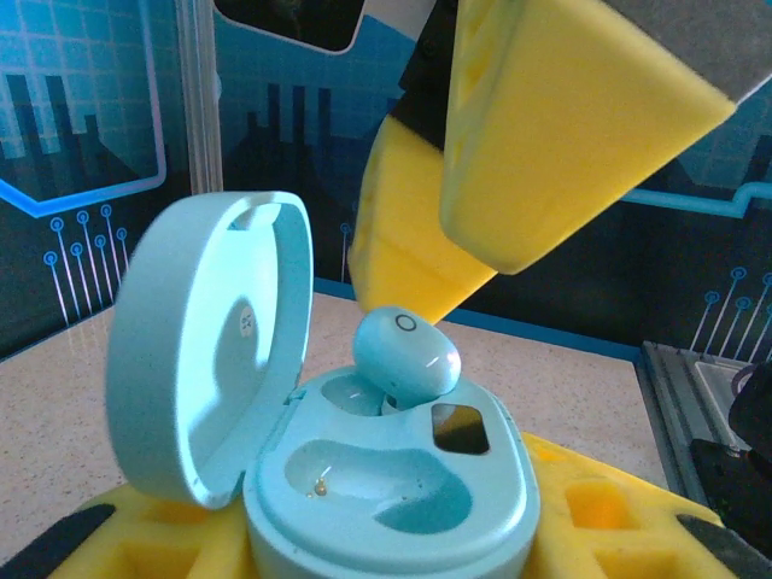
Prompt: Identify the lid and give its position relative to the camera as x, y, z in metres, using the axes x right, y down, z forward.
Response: (-0.026, 0.006, 0.070)

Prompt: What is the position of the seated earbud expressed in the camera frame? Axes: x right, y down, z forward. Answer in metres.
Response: (0.003, 0.012, 0.083)

